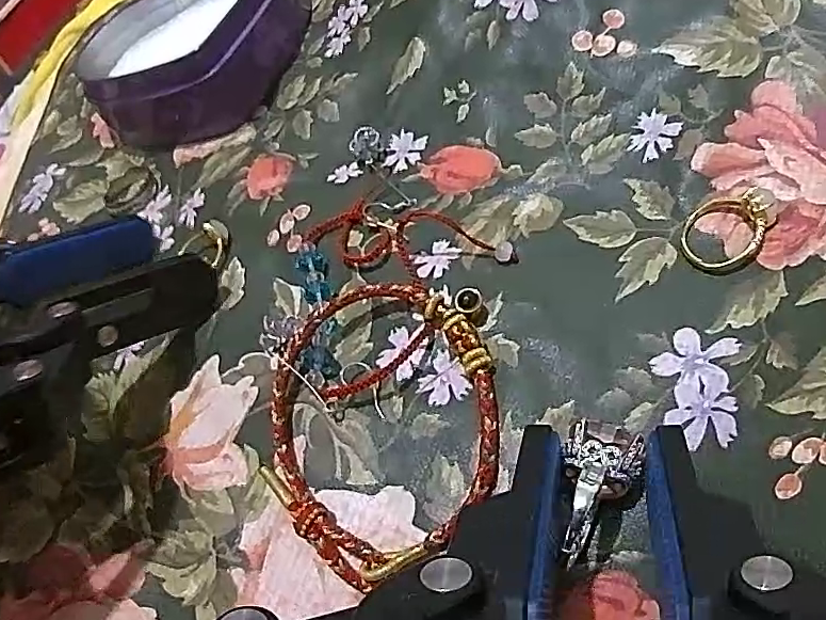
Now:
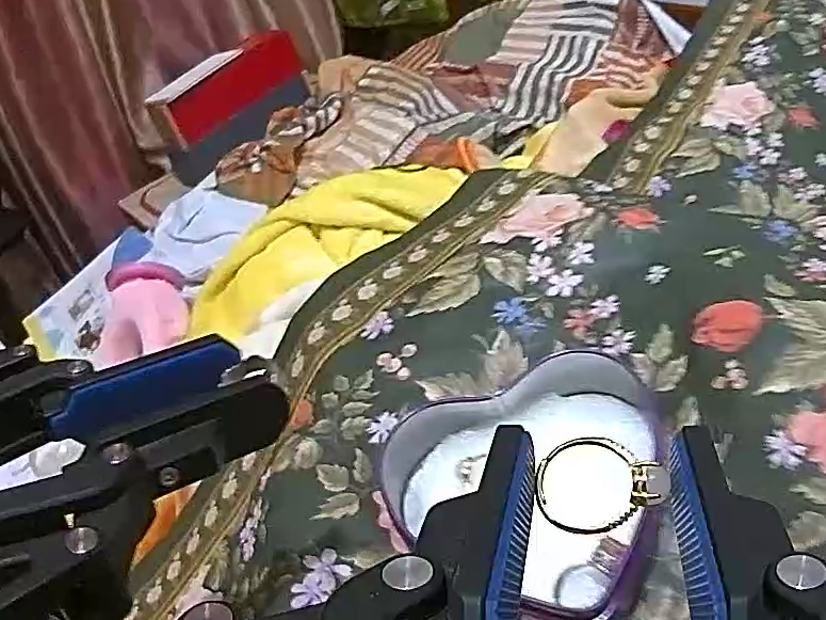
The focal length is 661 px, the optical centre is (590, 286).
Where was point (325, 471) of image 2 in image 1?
[62, 126]
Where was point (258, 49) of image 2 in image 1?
out of view
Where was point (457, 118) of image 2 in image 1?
out of view
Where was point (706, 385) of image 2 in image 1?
out of view
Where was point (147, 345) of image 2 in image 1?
out of view
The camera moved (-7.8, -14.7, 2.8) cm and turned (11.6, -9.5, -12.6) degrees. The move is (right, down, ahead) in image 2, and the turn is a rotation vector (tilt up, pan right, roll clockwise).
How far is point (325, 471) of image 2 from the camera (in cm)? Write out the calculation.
In image 1: (62, 126)
Lens distortion: too large to triangulate
Depth by eye ≈ 25.0 cm
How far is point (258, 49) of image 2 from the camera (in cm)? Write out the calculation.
In image 1: out of view, so can't triangulate
Depth by eye ≈ 98.8 cm
